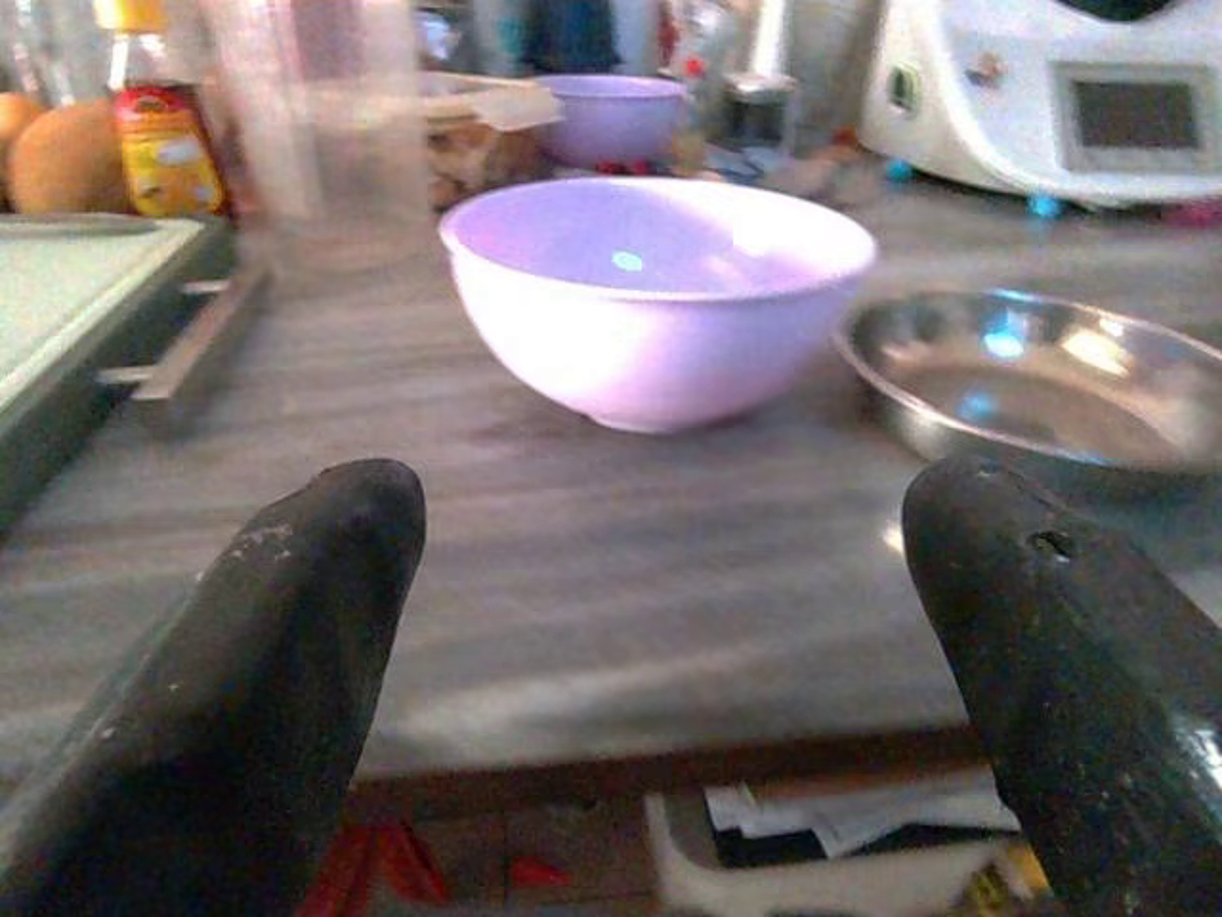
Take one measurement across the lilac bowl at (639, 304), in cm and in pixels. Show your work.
Actual span ≈ 11.5 cm
Opposite edges: (464, 304), (846, 304)
Span in the image = 846 - 464 = 382 px
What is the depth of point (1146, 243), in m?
0.509
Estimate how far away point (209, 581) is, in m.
0.066
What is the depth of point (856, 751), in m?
0.173
